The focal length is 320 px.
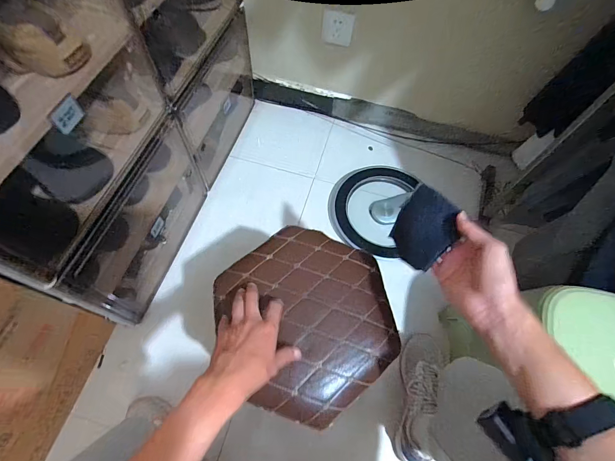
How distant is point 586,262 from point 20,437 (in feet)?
3.806

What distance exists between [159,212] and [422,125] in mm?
933

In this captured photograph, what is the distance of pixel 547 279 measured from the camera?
0.756 m

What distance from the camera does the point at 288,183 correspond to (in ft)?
3.540

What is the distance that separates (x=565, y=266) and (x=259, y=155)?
905 mm

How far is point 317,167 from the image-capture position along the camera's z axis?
1.111 metres

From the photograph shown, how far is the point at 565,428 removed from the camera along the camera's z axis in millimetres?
272

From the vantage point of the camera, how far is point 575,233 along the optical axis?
2.175 feet

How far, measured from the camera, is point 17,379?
0.581 meters

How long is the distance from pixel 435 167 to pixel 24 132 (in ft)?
3.841

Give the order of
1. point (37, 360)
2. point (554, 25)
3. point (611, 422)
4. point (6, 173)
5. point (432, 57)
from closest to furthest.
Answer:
1. point (611, 422)
2. point (6, 173)
3. point (37, 360)
4. point (554, 25)
5. point (432, 57)

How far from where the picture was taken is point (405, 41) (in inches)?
40.04

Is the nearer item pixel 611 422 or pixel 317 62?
pixel 611 422

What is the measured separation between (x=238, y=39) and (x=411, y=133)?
0.671 meters

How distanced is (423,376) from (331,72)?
3.218ft

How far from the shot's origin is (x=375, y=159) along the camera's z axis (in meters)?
1.166

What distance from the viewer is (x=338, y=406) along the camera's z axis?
463mm

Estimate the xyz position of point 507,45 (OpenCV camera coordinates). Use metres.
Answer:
(0.573, -0.529, 0.929)

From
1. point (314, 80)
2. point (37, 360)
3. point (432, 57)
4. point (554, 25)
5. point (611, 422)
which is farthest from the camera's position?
point (314, 80)

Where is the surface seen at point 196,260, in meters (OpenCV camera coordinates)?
(-0.316, 0.085, 0.913)

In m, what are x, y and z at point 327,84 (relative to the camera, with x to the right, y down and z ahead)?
(0.072, -0.520, 1.149)

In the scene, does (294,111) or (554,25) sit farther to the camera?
(294,111)

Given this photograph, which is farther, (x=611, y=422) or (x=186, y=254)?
(x=186, y=254)
